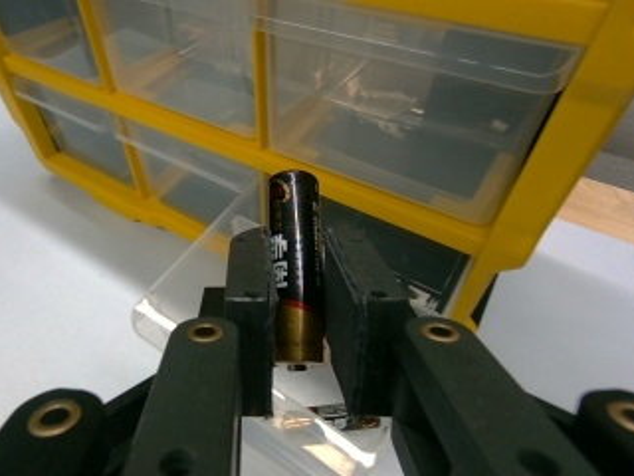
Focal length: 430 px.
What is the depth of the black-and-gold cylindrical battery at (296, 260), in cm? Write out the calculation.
Real span ≈ 4.1 cm
Edges: (291, 171), (302, 363)
Span in the image = √((302 − 291)² + (363 − 171)²) = 192 px
Distance = focal length × real span ÷ span in the image = 430 × 4.1 ÷ 192 = 9.2 cm
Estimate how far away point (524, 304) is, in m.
0.298
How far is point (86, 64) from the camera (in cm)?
28.2
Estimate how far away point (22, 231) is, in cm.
37.2
